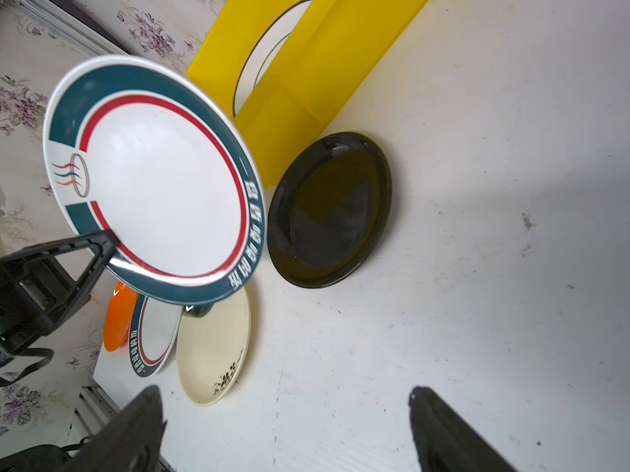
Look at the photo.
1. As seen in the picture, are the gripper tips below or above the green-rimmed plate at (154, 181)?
The gripper tips appear below the green-rimmed plate at (154, 181) in the picture.
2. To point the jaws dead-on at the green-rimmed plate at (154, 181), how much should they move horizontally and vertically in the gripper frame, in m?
Roughly 0.094 meters left and 0.015 meters up.
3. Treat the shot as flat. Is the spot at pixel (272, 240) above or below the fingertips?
In the shot, the spot at pixel (272, 240) is above the fingertips.
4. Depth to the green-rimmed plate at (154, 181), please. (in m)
Approximately 0.229 meters.
